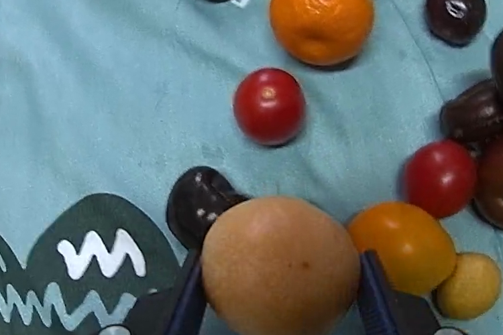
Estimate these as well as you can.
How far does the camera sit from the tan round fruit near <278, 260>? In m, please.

Roughly 0.100 m.

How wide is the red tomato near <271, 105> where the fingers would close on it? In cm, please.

roughly 2.8 cm

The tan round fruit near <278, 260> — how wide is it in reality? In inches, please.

Around 1.7 in across.

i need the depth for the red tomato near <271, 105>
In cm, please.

I'd estimate 15.7 cm.

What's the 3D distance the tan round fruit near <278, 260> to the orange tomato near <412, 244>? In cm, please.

Around 5.6 cm.

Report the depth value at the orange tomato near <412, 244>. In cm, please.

Estimated at 13.3 cm.

